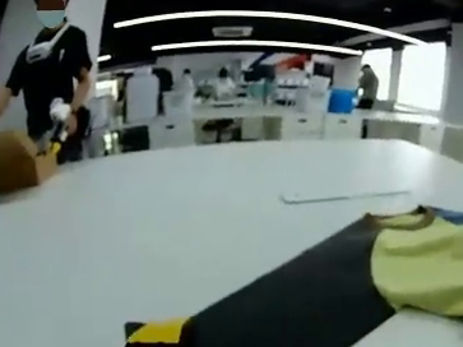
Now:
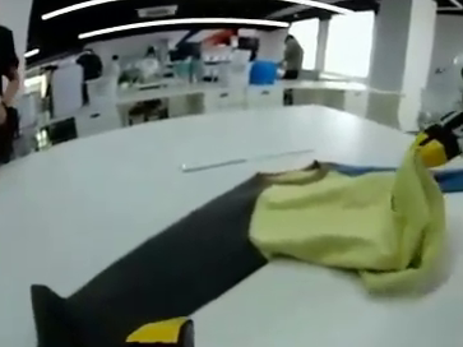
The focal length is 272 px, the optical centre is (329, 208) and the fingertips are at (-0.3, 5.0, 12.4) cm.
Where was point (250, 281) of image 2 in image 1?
[378, 332]
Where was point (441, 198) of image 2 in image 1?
out of view
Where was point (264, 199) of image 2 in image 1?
[381, 244]
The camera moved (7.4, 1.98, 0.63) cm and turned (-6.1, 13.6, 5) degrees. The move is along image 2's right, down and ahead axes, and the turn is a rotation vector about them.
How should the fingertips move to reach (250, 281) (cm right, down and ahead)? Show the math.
In image 1: (378, 332)
Lens distortion: too large to triangulate
Depth ≈ 24.5 cm
Right of the camera ≈ -7.5 cm
Down from the camera ≈ 7.0 cm
Offset = (right, down, depth) - fingertips = (-7.5, 7.0, 24.5) - (-0.3, 5.0, 12.4) = (-7.2, 2.0, 12.1) cm
Between the fingers? no
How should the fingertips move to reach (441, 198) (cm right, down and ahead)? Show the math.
In image 1: out of view, so can't triangulate
Depth ≈ 28.4 cm
Right of the camera ≈ 12.5 cm
Down from the camera ≈ -1.1 cm
Offset = (right, down, depth) - fingertips = (12.5, -1.1, 28.4) - (-0.3, 5.0, 12.4) = (12.8, -6.1, 16.0) cm
Between the fingers? no
